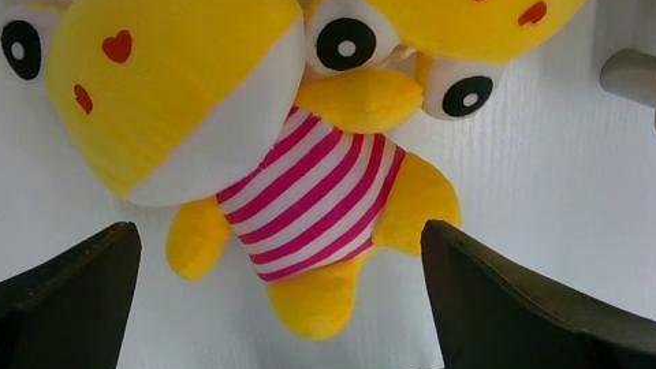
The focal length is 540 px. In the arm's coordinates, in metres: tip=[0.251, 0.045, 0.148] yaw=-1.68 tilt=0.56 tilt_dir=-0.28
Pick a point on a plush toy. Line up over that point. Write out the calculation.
Plush toy: at (172, 63)
Going straight down, the gripper lands at: (262, 161)
Error right in the picture ≈ -0.031 m
Error up in the picture ≈ 0.042 m
Picture right, in the arm's axes = (cos(yaw), sin(yaw)) = (cos(-1.68), sin(-1.68)) = (-0.109, -0.994)
Picture up, in the arm's axes = (-sin(yaw), cos(yaw)) = (0.994, -0.109)
Move = error right * picture right + error up * picture up = -0.031 * (-0.109, -0.994) + 0.042 * (0.994, -0.109) = (0.045, 0.026) m
Goal = tip + move = (0.251, 0.045) + (0.045, 0.026) = (0.296, 0.071) m
Length of the move = sqrt(0.045^2 + 0.026^2) = 0.052 m
Lined up to begin with (within 0.02 m)? 0.052 >= 0.02, so no
